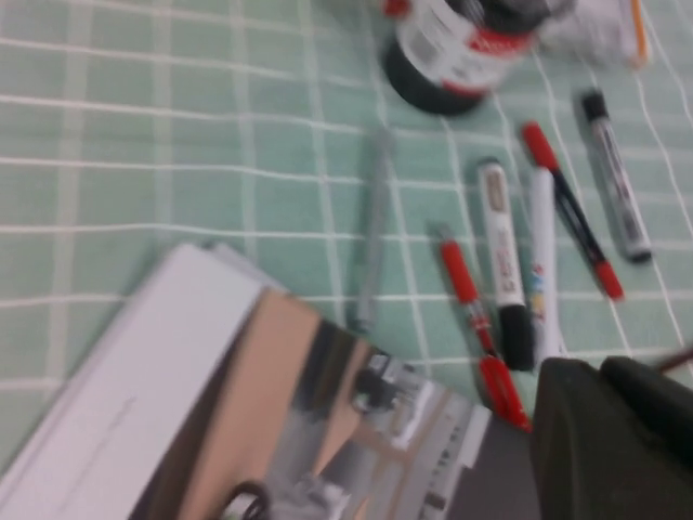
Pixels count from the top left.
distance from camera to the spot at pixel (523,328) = 37.8cm
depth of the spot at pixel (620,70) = 53.7cm
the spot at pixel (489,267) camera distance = 40.6cm
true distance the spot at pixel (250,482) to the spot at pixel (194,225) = 13.7cm
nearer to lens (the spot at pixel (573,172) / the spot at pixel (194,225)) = The spot at pixel (194,225)
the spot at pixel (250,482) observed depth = 29.8cm
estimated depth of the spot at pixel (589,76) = 52.1cm
